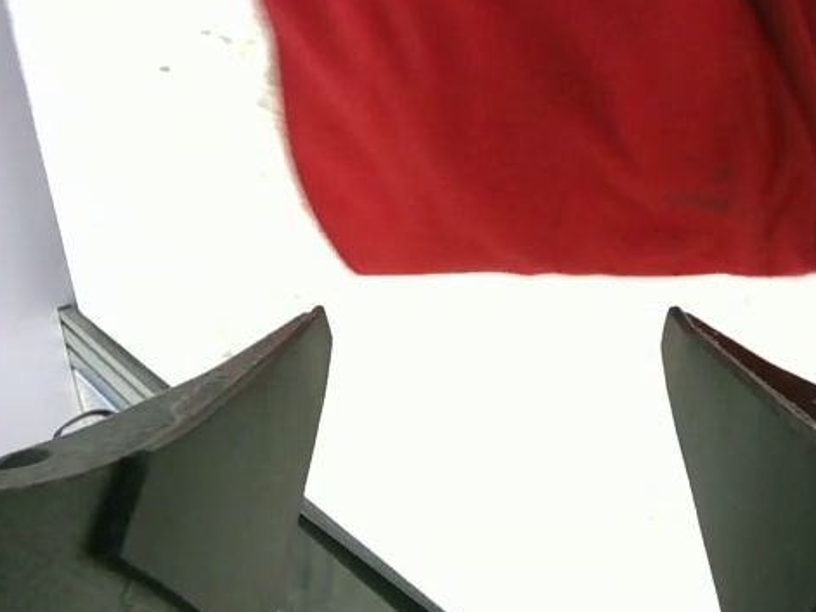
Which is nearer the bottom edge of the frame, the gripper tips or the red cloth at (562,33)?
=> the gripper tips
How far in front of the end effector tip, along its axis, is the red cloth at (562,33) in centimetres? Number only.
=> 9.9
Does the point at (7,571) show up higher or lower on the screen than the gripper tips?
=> lower
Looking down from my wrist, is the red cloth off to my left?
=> no
